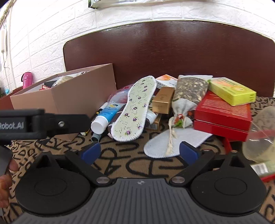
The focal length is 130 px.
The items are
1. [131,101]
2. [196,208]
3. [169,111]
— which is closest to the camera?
[196,208]

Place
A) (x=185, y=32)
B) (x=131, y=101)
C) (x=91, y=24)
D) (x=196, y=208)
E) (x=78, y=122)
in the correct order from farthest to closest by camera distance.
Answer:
(x=91, y=24) > (x=185, y=32) > (x=131, y=101) > (x=78, y=122) > (x=196, y=208)

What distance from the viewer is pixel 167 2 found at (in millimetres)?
299

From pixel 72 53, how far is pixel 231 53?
1.891ft

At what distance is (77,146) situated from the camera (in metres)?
0.223

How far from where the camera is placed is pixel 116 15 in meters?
0.348

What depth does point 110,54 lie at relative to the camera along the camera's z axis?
39.9 cm

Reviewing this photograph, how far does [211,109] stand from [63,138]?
11.61 inches

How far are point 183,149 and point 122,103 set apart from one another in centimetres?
24.9

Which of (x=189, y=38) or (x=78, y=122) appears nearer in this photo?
(x=78, y=122)

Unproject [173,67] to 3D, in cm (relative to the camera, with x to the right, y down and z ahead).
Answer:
(9.9, -13.7, 37.5)

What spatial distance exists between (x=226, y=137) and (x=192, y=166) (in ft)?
0.523

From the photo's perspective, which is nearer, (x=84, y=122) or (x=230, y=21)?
(x=84, y=122)

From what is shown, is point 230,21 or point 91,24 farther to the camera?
point 91,24

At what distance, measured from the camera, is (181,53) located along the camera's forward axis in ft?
1.147

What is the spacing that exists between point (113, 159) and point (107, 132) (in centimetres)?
7.6

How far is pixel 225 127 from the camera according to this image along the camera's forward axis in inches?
6.86

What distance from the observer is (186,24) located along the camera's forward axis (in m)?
0.304

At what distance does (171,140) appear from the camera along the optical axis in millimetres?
206

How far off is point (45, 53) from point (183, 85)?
0.637m

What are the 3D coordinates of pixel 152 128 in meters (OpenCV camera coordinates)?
(0.023, 0.033, 0.255)

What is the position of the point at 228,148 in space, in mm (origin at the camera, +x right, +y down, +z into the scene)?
(139, 59, 165)

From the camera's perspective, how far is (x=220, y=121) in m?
0.177
